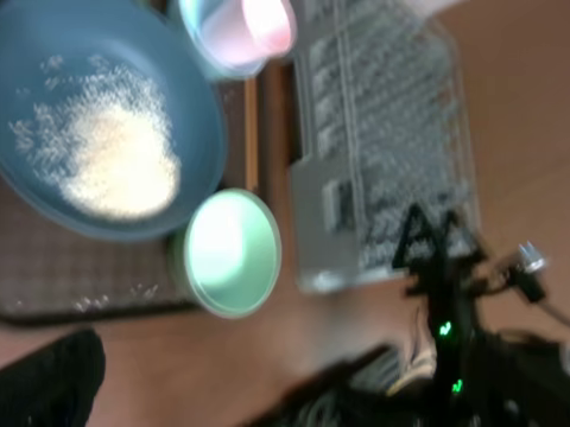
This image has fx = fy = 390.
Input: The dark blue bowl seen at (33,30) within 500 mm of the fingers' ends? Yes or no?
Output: Yes
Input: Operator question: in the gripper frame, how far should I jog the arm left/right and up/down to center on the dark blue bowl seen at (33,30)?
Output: 189 mm to the left; 70 mm up
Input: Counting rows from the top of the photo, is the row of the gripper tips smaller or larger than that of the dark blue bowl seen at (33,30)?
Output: Larger
